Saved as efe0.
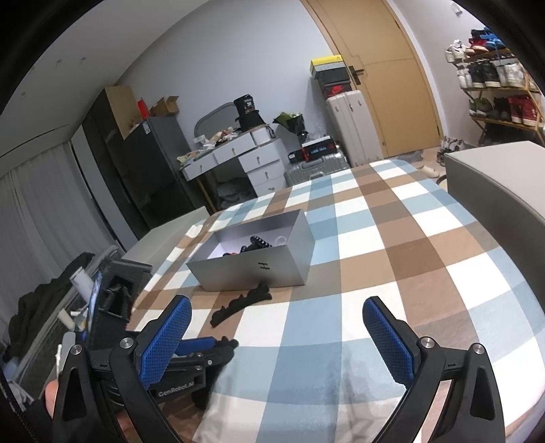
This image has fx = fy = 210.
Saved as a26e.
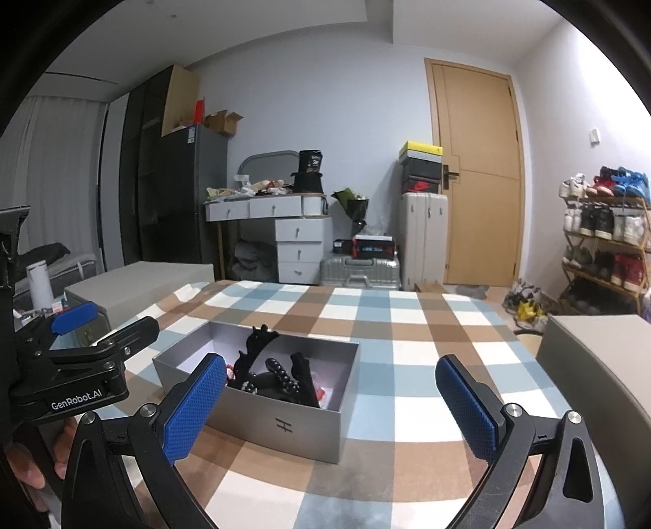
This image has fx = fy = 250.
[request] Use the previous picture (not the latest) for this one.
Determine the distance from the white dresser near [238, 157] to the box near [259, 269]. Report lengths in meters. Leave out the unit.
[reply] 1.66
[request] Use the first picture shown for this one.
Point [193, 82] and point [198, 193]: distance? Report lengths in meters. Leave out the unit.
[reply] 1.34
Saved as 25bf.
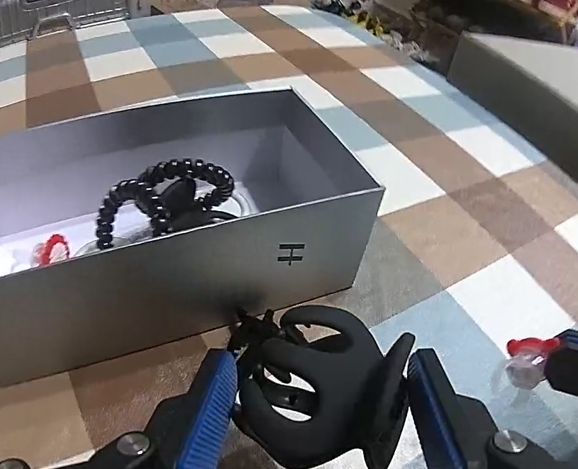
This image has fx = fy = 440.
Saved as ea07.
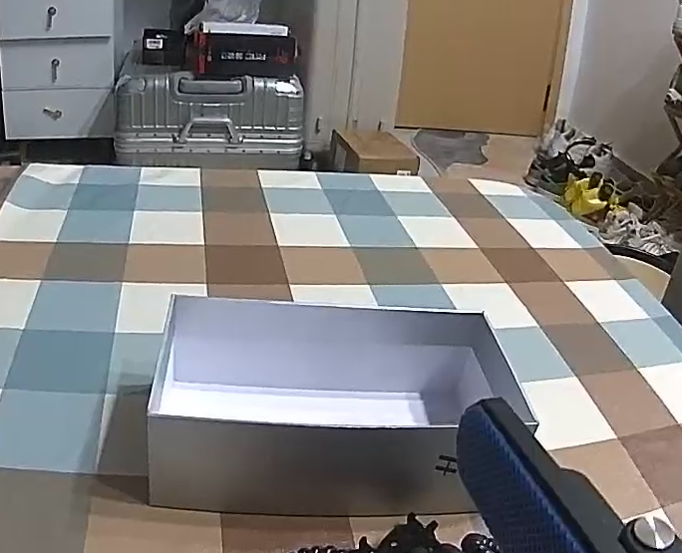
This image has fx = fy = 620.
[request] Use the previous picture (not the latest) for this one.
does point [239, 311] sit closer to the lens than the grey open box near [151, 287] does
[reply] no
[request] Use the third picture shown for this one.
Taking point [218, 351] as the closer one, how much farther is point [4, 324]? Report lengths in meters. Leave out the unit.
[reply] 0.02
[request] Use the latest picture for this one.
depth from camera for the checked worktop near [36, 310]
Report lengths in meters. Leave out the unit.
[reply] 0.40
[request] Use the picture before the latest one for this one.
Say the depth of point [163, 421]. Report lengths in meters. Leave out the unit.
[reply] 0.09
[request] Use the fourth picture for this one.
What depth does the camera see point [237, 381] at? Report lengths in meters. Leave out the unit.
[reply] 0.36
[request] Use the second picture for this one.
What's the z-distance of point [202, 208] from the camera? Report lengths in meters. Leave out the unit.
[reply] 1.81
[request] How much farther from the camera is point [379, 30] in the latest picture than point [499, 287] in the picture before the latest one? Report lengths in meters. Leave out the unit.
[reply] 1.42
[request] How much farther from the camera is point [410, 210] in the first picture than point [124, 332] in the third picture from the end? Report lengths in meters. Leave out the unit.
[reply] 0.19
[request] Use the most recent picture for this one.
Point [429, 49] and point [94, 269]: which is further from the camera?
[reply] point [429, 49]
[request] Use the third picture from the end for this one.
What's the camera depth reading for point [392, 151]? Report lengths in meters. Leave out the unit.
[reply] 1.85
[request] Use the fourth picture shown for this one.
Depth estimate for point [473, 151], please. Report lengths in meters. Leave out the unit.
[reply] 2.28
